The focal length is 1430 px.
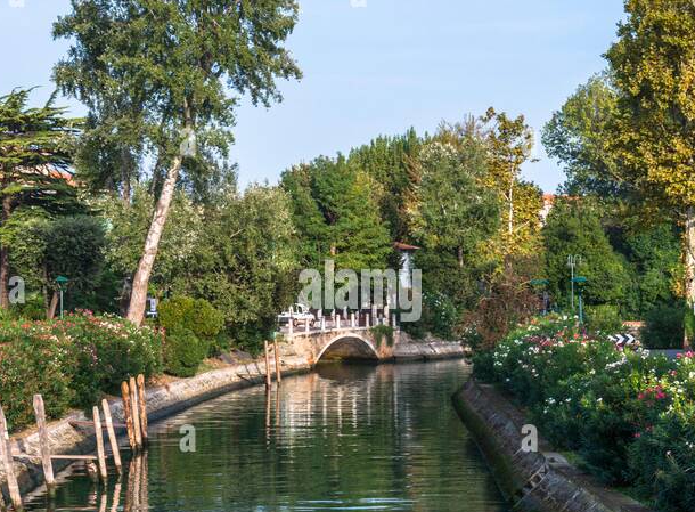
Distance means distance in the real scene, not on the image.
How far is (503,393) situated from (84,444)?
19.1 m

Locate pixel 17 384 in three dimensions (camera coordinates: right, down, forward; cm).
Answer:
(-1075, 420, 4665)

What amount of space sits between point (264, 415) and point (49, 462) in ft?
79.1

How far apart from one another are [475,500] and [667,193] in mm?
30519

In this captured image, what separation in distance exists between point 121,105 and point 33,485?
29875 millimetres

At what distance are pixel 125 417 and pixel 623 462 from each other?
29512 millimetres

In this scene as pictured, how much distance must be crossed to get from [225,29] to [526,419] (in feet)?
95.2

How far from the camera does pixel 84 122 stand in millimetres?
76700

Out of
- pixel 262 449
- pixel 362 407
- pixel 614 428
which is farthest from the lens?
pixel 362 407

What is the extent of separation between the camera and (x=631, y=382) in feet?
108

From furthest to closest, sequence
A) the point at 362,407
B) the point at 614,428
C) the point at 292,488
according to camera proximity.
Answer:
the point at 362,407 → the point at 292,488 → the point at 614,428

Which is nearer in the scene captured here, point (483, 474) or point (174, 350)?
point (483, 474)

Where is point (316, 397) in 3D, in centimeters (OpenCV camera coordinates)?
(-170, 768, 7757)

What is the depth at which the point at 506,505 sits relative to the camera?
40.1m

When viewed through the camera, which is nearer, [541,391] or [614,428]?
[614,428]

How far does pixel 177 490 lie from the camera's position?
43.9m

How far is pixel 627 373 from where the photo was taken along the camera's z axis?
33.9 meters

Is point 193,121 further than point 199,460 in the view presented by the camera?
Yes

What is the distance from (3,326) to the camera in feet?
163

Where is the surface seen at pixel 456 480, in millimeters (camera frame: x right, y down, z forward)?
(3473, 7158, 45368)

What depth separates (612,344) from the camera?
146 ft

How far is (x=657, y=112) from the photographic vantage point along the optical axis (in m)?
68.5

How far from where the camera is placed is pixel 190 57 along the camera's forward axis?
229 ft
